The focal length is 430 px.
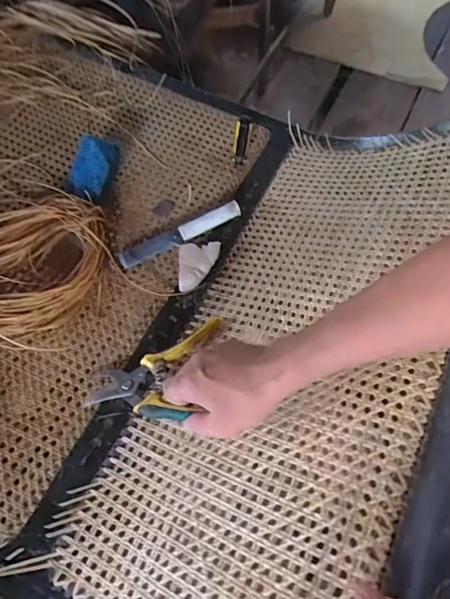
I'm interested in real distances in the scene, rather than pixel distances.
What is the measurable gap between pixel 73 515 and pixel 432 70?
1935mm

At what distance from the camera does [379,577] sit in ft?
1.111

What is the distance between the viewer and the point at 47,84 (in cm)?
74.7

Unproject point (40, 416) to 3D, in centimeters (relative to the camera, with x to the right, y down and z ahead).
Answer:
(-21.9, 14.0, 51.7)

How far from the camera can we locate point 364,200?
588 millimetres

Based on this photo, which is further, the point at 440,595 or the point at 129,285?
the point at 129,285

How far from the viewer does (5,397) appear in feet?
1.725

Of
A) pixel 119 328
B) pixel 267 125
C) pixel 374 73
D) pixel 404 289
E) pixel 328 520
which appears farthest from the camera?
pixel 374 73

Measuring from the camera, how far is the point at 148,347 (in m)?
0.556

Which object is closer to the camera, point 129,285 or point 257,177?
point 129,285

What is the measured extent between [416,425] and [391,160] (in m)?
0.388

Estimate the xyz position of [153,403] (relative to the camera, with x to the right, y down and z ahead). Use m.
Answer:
(-0.079, 0.116, 0.481)

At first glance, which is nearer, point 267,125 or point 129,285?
point 129,285

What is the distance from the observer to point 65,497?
0.480m

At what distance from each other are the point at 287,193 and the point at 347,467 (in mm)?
407

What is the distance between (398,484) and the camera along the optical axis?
36.9cm

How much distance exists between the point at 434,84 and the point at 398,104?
0.164m

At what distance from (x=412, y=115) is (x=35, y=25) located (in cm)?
142.7

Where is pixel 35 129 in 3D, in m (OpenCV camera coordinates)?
(-0.310, -0.278, 0.710)

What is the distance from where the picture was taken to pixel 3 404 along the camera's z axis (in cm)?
52.2

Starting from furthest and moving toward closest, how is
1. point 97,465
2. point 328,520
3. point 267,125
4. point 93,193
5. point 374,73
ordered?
point 374,73 > point 267,125 > point 93,193 > point 97,465 > point 328,520

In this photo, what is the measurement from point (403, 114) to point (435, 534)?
1.719 m

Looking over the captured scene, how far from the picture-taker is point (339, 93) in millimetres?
1701
